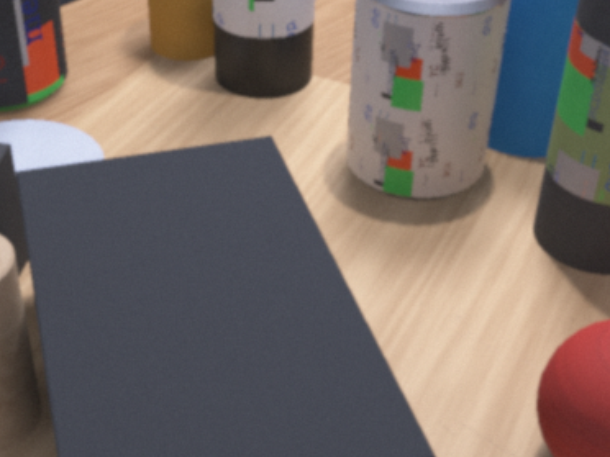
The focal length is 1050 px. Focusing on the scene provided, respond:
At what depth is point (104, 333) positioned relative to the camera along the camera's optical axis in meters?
0.361

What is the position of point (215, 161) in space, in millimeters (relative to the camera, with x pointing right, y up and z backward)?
(-38, 29, -448)

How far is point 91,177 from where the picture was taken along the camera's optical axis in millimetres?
436

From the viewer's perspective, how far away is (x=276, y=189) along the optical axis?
433 mm

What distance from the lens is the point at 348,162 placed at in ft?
1.841

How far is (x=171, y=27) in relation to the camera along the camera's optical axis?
64.6 centimetres

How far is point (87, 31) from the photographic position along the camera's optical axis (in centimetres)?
68.8

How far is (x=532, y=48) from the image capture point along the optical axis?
543 millimetres

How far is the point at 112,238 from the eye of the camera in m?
0.404

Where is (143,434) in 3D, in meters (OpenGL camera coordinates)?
(-0.050, -0.064, -0.326)

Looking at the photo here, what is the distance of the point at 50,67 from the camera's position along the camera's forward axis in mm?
604

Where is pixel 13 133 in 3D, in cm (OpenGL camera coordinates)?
(-16.2, 5.3, -57.9)
